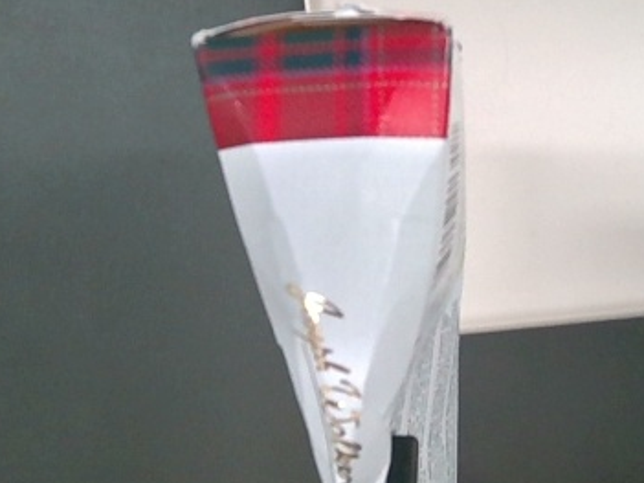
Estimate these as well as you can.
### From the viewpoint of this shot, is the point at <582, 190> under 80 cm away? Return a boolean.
True

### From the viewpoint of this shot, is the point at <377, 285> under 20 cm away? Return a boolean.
True

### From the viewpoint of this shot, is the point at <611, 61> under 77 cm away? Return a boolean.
True

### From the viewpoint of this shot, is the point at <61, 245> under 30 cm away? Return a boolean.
False

